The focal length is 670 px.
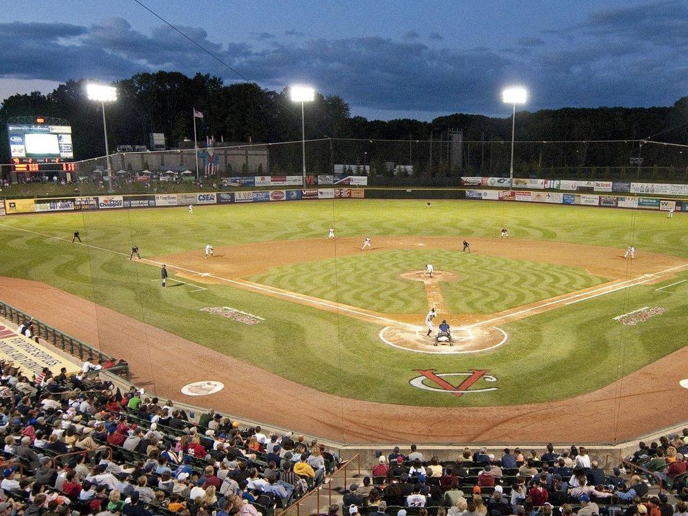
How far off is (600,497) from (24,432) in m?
13.6

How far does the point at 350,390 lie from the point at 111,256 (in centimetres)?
3162

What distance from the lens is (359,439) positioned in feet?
69.0

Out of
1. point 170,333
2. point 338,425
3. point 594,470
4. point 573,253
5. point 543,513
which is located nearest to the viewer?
point 543,513

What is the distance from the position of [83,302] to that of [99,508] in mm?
29490

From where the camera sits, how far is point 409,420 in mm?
22435

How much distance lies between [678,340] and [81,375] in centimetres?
2534

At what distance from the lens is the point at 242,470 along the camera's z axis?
15578mm

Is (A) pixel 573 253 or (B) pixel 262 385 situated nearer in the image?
(B) pixel 262 385

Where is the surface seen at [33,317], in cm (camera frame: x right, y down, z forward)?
(-1579, 314, 3599)

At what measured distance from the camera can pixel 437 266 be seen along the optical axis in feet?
153

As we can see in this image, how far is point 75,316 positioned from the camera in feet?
120

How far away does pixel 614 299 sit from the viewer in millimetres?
36768

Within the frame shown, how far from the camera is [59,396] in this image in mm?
21502

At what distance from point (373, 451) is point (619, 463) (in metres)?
7.23

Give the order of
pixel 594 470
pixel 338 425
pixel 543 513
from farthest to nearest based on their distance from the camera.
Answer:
pixel 338 425
pixel 594 470
pixel 543 513

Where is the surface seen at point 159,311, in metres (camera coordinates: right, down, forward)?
(-9.60, 2.86, 36.21)

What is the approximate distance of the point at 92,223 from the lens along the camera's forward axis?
232 ft

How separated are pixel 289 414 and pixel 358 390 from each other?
310cm

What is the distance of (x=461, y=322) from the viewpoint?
32.9 m

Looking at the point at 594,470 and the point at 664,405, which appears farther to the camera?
the point at 664,405

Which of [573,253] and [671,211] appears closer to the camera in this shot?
[573,253]

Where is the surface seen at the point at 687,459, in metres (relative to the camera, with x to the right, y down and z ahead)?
(8.43, 4.95, 15.44)
